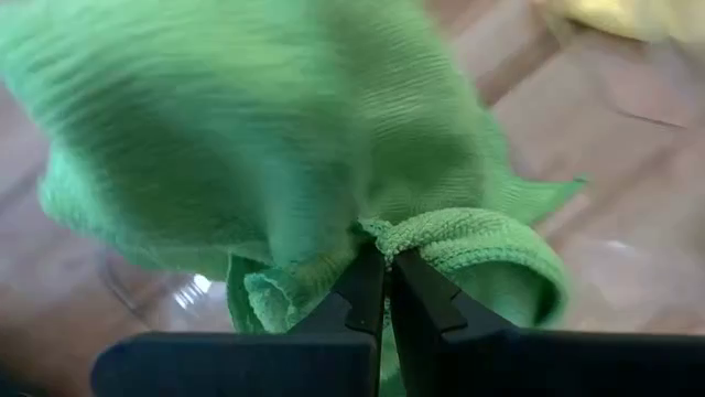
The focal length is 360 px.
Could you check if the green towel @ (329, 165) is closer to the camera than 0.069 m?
No
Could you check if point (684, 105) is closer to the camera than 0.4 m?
Yes
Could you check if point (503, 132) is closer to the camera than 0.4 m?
Yes
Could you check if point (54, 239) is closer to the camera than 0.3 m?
Yes
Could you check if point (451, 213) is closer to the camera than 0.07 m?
No
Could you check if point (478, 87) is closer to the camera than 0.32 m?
Yes
